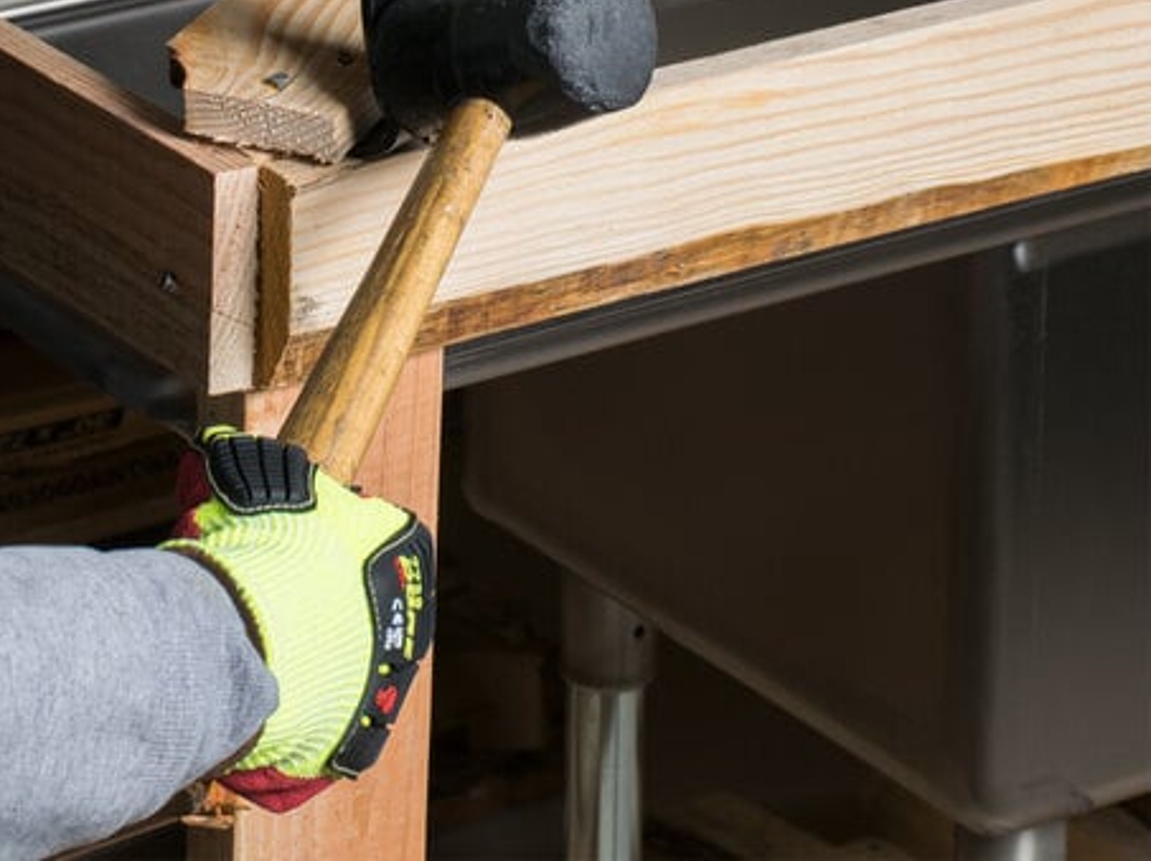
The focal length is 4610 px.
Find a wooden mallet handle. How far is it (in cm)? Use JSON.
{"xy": [397, 293], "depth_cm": 170.1}
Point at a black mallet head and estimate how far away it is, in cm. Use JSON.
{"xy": [517, 44], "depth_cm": 173.5}
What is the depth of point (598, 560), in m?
2.448
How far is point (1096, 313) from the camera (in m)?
2.175
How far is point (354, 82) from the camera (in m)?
1.804
